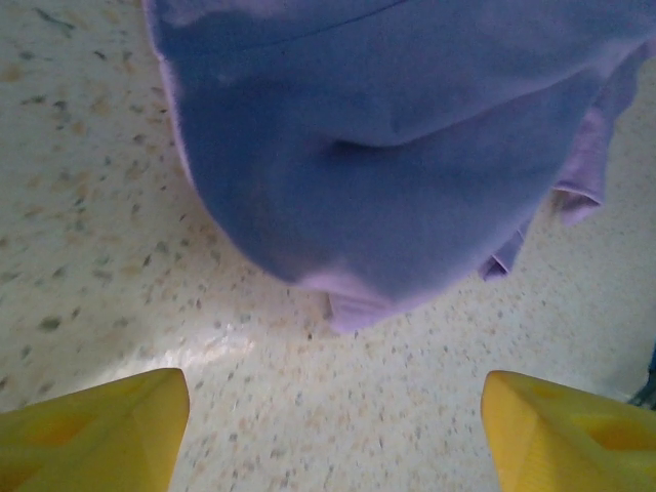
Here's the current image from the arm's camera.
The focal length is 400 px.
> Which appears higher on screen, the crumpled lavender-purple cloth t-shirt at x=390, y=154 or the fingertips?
the crumpled lavender-purple cloth t-shirt at x=390, y=154
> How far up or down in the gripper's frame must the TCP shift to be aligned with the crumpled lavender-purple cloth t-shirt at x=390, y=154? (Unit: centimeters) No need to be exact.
up 4 centimeters
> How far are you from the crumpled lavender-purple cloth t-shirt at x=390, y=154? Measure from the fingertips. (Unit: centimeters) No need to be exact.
7 centimeters
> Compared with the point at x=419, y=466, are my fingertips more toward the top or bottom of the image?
top
